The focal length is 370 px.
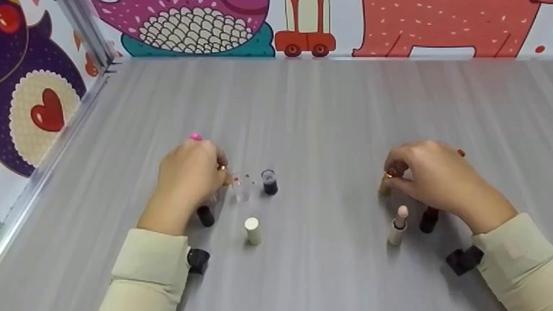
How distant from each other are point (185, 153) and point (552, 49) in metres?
0.799

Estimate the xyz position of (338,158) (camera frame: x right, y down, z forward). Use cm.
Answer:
(10.7, 0.5, 63.7)

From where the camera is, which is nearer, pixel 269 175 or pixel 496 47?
pixel 269 175

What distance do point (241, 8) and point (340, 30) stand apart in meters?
0.216

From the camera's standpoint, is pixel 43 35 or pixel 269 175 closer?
pixel 269 175

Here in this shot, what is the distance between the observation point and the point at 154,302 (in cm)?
42.7

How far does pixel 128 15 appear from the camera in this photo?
84.1cm

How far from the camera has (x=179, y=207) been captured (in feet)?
1.551

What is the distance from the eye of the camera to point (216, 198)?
610mm

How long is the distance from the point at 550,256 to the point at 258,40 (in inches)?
26.73

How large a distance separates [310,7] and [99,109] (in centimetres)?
46.8

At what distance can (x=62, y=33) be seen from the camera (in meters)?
0.820

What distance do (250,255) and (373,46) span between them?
20.95 inches

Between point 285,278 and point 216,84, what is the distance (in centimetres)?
43.6

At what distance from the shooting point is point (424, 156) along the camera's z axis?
0.460 m

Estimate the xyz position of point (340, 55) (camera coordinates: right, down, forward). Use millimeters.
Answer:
(146, -228, 837)

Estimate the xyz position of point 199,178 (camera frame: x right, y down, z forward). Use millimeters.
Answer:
(-99, 29, 500)

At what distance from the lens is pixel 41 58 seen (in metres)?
0.765

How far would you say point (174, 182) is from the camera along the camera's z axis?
1.616 ft

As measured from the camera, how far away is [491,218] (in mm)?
405
